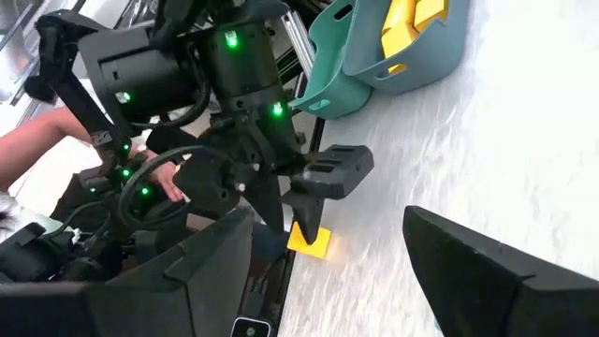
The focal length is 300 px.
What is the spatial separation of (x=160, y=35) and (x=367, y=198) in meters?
0.225

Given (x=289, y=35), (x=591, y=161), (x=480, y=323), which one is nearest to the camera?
(x=480, y=323)

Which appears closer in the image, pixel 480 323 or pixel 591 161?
pixel 480 323

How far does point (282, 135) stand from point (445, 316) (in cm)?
19.0

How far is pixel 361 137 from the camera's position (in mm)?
350

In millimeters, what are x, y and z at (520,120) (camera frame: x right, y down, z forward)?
(158, -34, 214)

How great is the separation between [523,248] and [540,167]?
54mm

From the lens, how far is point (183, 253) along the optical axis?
0.232 ft

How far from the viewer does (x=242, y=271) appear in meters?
0.092

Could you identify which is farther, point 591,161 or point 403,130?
point 403,130

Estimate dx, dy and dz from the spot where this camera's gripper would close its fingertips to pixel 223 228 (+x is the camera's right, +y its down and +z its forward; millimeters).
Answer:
(-32, -2, -24)

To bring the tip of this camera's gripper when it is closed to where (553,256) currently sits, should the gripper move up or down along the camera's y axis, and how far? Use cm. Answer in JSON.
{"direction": "down", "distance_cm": 3.1}

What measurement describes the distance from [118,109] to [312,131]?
0.901 feet

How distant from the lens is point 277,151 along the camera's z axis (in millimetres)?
253

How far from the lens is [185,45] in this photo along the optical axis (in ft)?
0.719

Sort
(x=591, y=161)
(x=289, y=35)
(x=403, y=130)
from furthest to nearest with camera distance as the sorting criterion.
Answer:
(x=289, y=35)
(x=403, y=130)
(x=591, y=161)

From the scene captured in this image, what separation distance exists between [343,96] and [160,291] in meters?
0.326

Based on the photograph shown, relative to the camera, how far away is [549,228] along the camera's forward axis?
6.92 inches

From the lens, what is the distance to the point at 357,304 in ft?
0.865

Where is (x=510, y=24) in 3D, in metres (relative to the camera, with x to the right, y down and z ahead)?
(0.177, -0.120, 0.251)

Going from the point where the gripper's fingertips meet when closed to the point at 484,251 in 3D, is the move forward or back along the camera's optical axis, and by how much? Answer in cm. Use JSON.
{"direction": "back", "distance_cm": 4.0}

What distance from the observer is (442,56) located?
0.264 m

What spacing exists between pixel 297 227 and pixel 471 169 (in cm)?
17.0

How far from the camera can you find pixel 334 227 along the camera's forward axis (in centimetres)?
32.6

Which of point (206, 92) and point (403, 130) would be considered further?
point (403, 130)

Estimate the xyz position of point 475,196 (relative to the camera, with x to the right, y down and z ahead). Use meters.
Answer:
(0.128, 0.020, 0.218)

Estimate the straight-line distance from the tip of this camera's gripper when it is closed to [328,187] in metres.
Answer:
0.103
